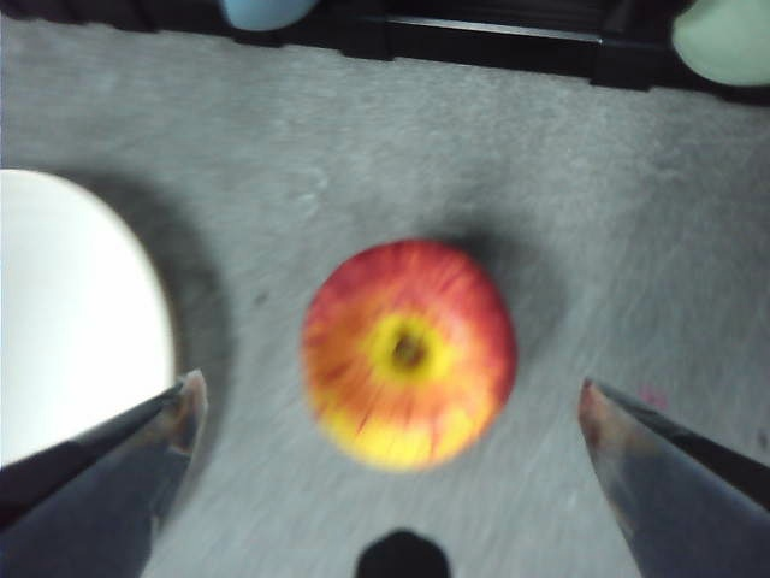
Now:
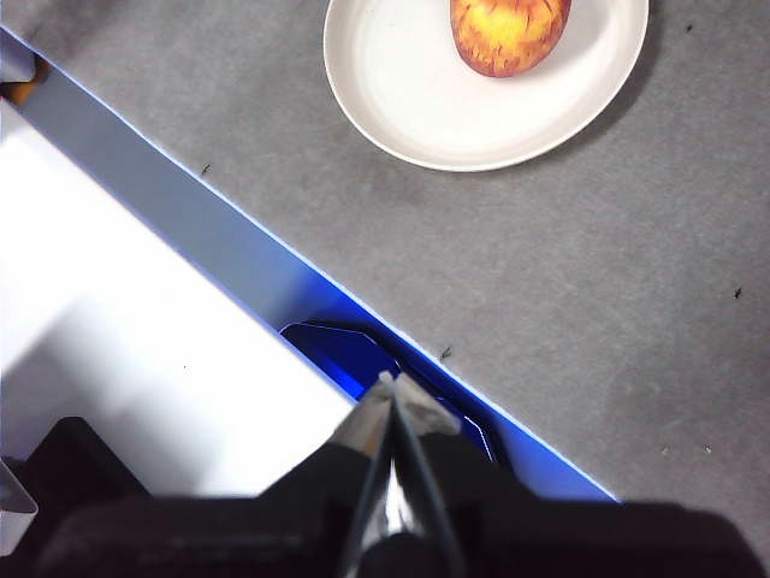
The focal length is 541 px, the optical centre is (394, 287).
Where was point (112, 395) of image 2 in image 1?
out of view
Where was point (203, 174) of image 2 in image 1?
out of view
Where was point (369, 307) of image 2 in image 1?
out of view
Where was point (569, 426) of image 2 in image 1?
out of view
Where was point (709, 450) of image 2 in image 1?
out of view
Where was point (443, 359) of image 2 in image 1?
out of view
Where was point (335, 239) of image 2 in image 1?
out of view
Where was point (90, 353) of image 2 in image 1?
out of view
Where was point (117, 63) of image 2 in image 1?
out of view
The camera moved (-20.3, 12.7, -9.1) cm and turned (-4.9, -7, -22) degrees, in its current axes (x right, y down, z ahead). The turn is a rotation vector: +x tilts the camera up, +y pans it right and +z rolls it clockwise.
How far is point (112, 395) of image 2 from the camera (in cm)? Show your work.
In image 1: out of view, so can't triangulate
Depth by eye ≈ 37.3 cm
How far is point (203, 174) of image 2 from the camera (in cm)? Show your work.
In image 1: out of view, so can't triangulate
Depth by eye ≈ 38.9 cm
